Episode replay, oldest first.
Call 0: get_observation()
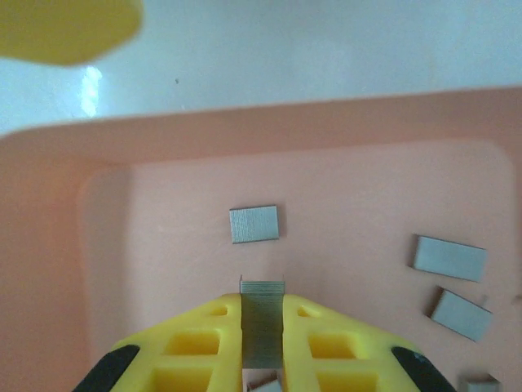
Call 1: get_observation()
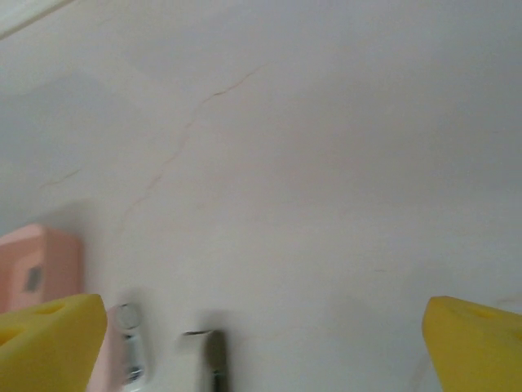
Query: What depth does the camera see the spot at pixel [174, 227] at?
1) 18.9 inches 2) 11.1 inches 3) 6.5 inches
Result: 2) 11.1 inches
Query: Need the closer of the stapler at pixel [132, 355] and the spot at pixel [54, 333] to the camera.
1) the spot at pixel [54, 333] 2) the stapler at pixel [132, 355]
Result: 1) the spot at pixel [54, 333]
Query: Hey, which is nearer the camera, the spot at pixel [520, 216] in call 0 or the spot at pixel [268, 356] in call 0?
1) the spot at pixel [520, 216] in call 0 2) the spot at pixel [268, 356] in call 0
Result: 2) the spot at pixel [268, 356] in call 0
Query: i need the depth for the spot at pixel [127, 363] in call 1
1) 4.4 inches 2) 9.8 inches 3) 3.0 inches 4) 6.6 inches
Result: 2) 9.8 inches
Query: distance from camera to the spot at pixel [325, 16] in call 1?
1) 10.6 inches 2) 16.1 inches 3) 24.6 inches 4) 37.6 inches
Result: 1) 10.6 inches
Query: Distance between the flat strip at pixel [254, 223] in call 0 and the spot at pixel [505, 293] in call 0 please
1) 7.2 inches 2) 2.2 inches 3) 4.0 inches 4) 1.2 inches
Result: 3) 4.0 inches
